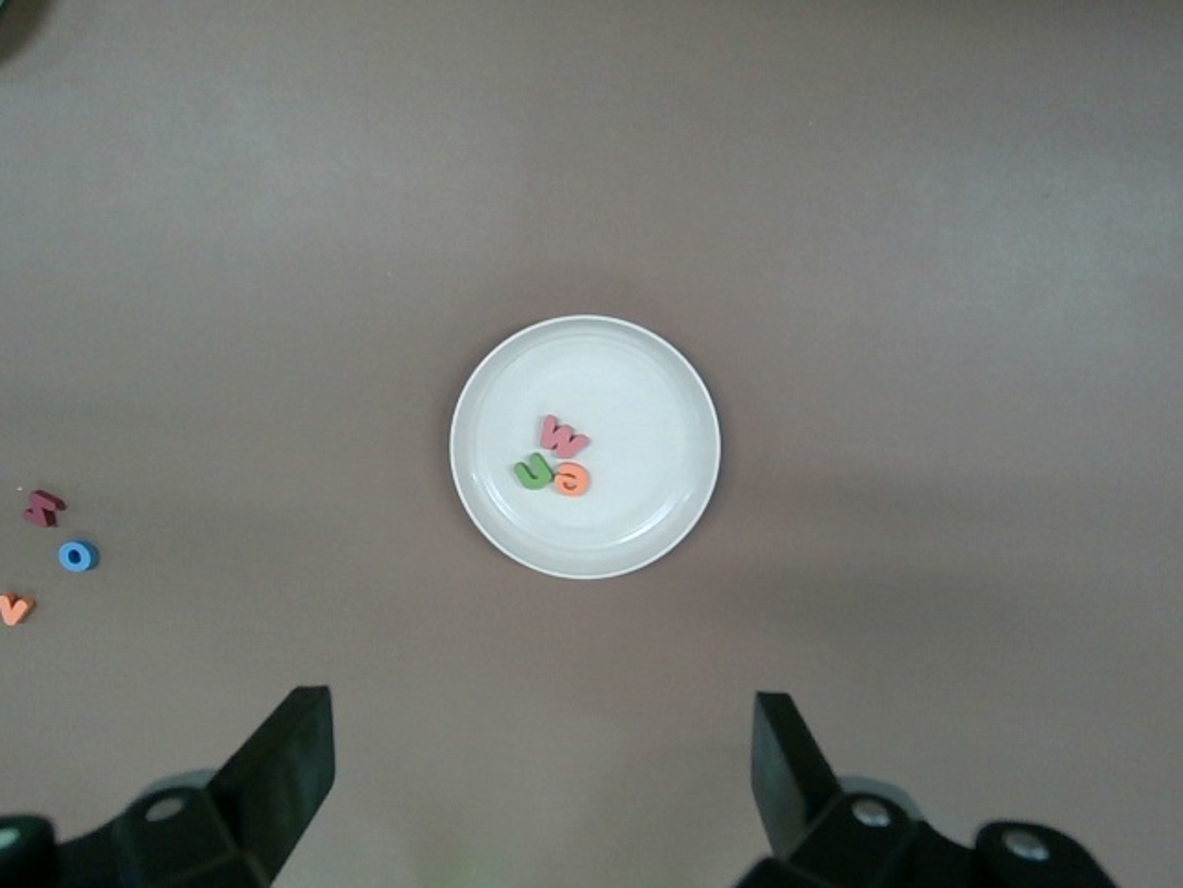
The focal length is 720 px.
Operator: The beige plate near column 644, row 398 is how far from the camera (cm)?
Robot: About 53.7 cm
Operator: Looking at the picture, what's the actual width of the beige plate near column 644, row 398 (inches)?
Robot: About 7.8 in
